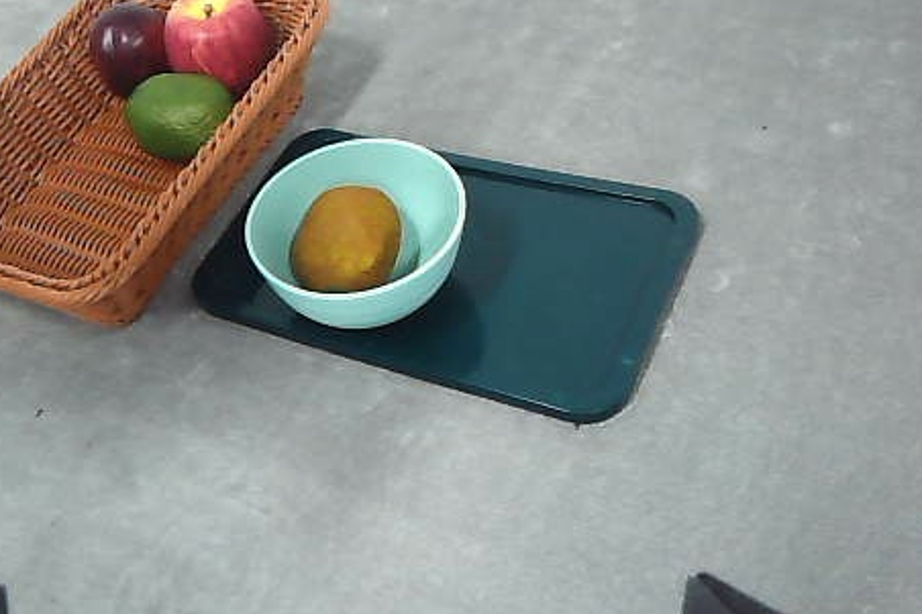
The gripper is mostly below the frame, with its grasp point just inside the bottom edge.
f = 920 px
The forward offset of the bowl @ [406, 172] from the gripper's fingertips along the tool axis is 42.2 cm.
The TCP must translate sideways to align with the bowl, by 3.5 cm right.
